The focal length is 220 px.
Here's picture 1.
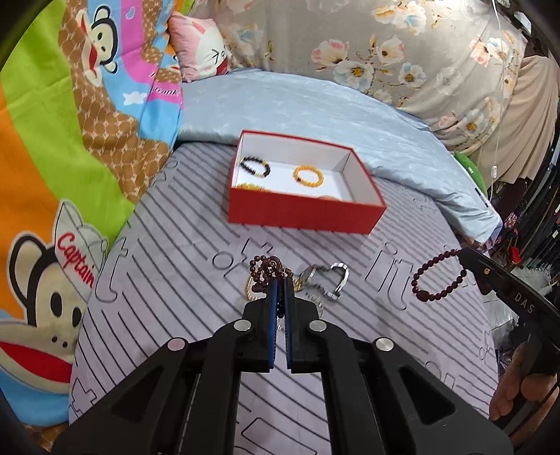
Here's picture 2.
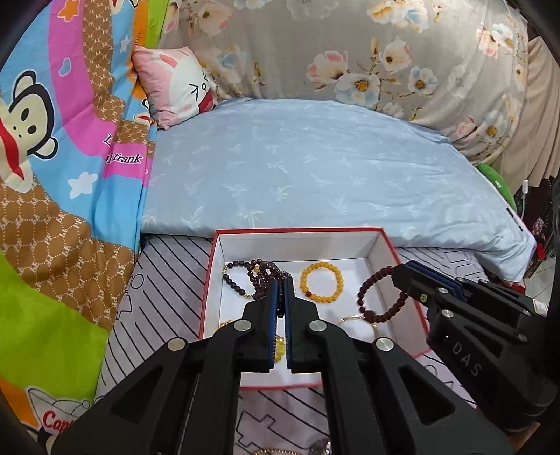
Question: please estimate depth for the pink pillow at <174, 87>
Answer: about 56 cm

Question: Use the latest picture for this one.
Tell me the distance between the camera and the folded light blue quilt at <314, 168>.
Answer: about 45 cm

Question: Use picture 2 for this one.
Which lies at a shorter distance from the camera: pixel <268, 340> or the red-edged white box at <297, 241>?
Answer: pixel <268, 340>

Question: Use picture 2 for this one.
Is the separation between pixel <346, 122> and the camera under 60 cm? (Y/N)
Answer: N

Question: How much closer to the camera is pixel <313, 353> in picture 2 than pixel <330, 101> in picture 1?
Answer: 72 cm

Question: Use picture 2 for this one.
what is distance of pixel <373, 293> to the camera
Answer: about 27 cm

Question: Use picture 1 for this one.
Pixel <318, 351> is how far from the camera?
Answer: about 6 cm

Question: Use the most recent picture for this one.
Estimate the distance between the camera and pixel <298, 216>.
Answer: about 33 cm

